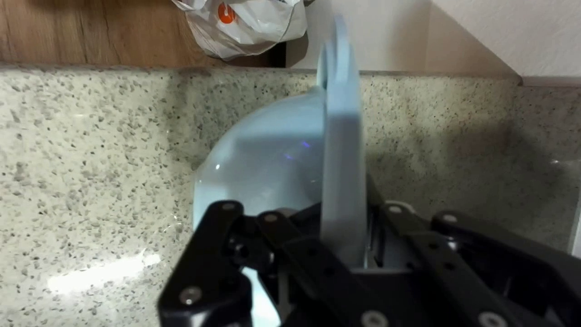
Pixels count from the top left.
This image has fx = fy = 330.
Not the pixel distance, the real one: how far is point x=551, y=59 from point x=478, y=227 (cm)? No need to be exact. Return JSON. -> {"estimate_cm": 49}
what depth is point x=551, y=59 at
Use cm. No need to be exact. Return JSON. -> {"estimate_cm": 46}
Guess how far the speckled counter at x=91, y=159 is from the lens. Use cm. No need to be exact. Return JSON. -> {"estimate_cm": 24}
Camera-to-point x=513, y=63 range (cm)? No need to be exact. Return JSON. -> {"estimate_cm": 51}
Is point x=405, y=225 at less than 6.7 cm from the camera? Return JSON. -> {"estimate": false}
